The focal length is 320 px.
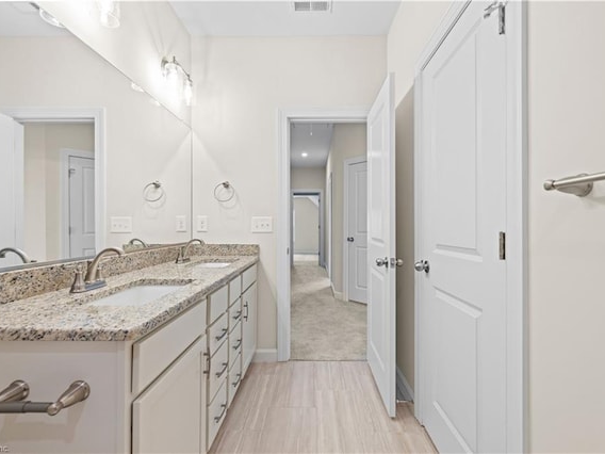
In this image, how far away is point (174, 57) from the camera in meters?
2.44

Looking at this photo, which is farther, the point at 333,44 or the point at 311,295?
the point at 311,295

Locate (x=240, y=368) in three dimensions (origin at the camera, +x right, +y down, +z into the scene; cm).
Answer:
(-40, 91, 208)

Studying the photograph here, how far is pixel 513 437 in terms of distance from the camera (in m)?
1.00

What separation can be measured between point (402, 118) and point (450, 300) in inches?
51.0

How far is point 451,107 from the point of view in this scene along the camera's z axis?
1397 millimetres

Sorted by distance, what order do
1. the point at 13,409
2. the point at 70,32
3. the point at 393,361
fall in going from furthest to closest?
the point at 393,361
the point at 70,32
the point at 13,409

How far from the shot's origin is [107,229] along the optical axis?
1.72 meters

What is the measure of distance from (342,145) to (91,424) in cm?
453

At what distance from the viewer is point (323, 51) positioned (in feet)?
8.75

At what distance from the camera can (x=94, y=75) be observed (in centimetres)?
157

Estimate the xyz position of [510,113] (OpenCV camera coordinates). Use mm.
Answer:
(663, -360, 1001)

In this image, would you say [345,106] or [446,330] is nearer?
[446,330]

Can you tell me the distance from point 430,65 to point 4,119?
70.9 inches

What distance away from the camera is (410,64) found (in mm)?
1994

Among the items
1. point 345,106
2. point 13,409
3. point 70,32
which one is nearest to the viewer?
point 13,409

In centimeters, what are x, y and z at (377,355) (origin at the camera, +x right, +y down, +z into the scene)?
(51, 86, 215)

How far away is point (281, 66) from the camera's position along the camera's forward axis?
2679 mm

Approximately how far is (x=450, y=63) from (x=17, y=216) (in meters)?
1.82

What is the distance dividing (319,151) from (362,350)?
4.85m

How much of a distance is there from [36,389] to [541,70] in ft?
5.27

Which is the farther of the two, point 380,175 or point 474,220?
point 380,175

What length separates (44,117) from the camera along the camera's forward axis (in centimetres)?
127
